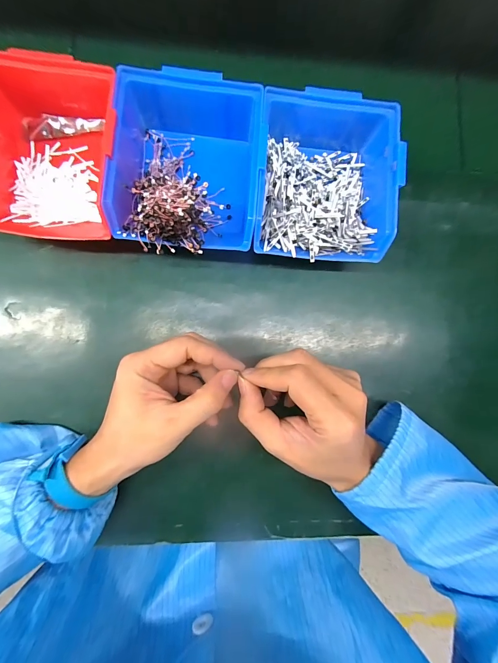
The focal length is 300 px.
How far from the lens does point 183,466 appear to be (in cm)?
30.0

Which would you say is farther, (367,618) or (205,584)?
(205,584)

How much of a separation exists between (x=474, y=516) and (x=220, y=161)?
0.41 m

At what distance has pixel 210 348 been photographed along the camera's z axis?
0.23m

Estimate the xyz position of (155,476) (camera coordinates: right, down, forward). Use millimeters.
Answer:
(-91, 143, 295)

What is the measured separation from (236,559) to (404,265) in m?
0.37

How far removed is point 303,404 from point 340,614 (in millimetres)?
214

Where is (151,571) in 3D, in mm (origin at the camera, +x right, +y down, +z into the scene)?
(-105, 258, 322)

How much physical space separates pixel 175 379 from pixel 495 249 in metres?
0.39

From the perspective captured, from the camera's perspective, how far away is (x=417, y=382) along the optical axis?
0.32 metres

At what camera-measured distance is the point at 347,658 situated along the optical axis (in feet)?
0.79

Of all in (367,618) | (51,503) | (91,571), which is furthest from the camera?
(91,571)

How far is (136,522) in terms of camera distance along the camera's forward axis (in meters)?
0.29

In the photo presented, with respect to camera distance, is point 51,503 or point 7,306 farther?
point 7,306

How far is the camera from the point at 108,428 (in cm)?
22.7

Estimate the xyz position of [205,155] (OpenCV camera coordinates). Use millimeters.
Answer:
(-45, -182, 311)

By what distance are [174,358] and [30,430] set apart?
6.42 inches

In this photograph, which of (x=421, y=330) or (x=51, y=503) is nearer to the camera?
(x=51, y=503)

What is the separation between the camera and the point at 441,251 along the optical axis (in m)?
0.34

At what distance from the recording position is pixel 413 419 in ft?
0.92

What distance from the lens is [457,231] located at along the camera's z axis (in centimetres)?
33.9

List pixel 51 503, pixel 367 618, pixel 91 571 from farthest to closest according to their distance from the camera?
1. pixel 91 571
2. pixel 367 618
3. pixel 51 503

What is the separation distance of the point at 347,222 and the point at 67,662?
1.447ft
